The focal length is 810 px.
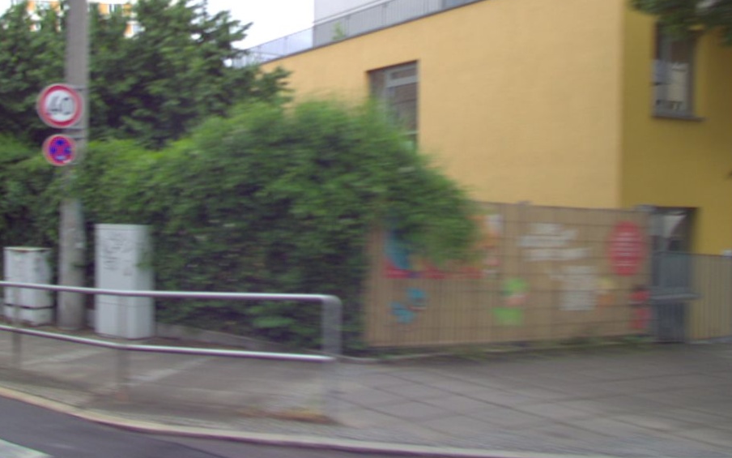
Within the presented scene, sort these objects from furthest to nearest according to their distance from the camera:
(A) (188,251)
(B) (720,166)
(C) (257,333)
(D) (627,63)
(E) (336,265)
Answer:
1. (B) (720,166)
2. (D) (627,63)
3. (A) (188,251)
4. (C) (257,333)
5. (E) (336,265)

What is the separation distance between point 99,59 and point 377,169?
257 inches

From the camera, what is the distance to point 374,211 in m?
8.25

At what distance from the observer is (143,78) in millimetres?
12415

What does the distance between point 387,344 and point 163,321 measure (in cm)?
309

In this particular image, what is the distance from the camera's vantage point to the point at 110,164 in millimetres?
10585

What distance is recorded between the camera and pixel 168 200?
9.66 meters

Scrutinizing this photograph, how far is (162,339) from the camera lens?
9861 millimetres

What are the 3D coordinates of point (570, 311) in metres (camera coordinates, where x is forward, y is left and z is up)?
(10.36, -2.42, -0.97)

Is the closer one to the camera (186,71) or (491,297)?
(491,297)

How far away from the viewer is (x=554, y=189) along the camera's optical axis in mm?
15942

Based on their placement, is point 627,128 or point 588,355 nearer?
point 588,355

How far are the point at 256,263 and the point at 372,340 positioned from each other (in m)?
1.67

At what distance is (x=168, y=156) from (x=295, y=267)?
2587 millimetres

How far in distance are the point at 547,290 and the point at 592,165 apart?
580 cm

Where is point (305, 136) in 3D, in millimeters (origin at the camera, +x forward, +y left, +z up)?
(8763, 664, 976)

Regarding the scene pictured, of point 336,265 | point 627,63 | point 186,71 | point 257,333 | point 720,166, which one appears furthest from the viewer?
point 720,166

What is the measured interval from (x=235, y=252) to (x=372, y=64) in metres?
11.6

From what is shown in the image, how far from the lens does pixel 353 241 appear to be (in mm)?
8437

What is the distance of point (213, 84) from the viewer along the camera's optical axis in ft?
43.5

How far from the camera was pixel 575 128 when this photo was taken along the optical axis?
15593 millimetres

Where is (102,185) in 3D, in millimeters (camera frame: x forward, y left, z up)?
(10667, 3601, 581)

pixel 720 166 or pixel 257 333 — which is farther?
pixel 720 166
